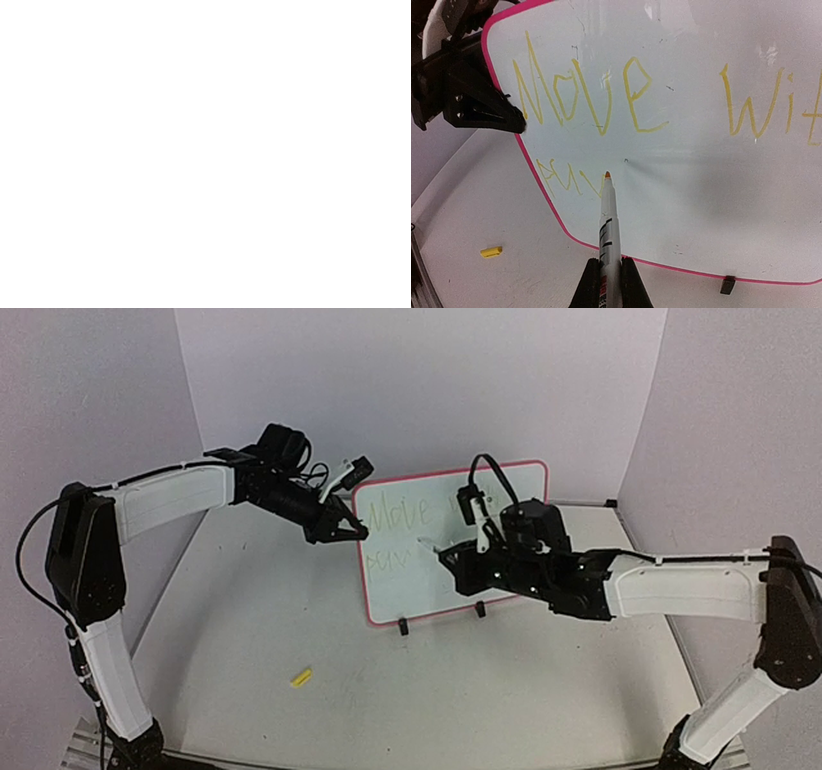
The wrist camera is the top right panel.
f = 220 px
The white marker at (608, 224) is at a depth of 11cm.
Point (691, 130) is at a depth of 13cm.
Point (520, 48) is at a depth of 14cm.
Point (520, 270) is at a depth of 29cm.
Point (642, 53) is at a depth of 11cm.
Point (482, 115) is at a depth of 18cm.
